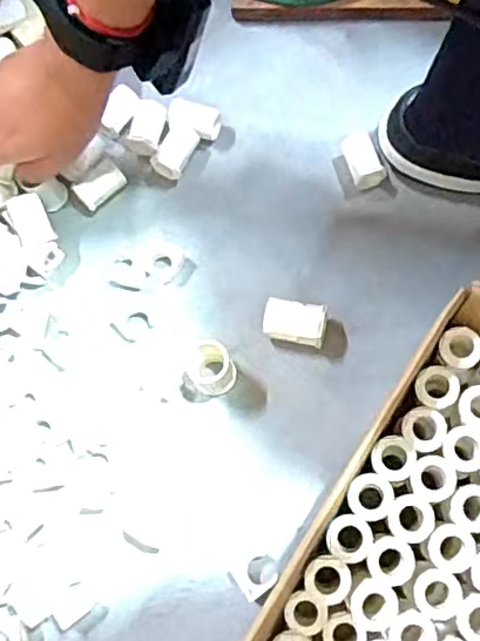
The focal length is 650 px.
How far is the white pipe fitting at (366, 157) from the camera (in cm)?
51.3
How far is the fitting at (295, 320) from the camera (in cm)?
47.5
